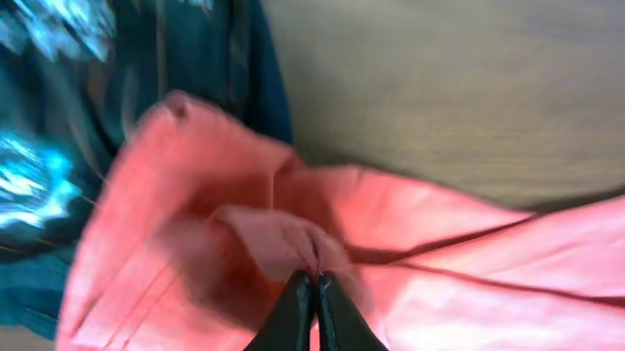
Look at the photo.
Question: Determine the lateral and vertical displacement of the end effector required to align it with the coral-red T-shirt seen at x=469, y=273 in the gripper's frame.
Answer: right by 0.095 m, then down by 0.066 m

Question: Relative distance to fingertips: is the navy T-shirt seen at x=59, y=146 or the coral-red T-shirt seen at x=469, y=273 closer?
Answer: the navy T-shirt

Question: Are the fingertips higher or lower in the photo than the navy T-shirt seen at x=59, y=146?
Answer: lower

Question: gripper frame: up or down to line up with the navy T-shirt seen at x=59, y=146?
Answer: up

